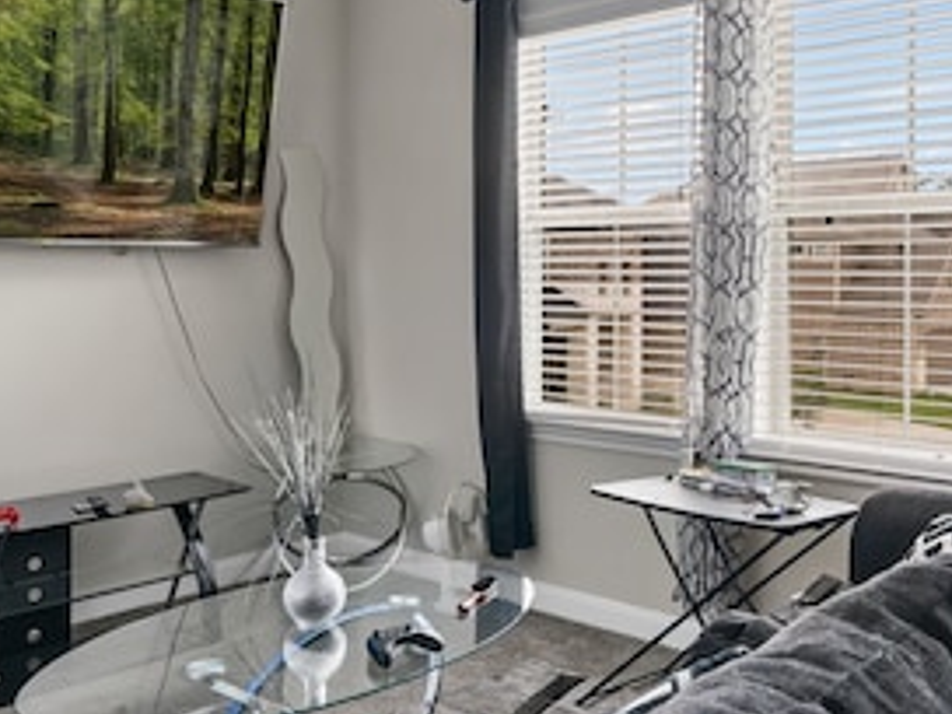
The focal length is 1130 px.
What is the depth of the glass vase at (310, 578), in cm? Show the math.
Edge pixels: (303, 518), (341, 614)
Actual size: about 23.0 cm
Apparent size = sqrt((341 - 303)^2 + (614 - 518)^2) = 103 px
Distance = focal length * actual size / apparent size = 1130 * 23.0 / 103 = 252.3 cm
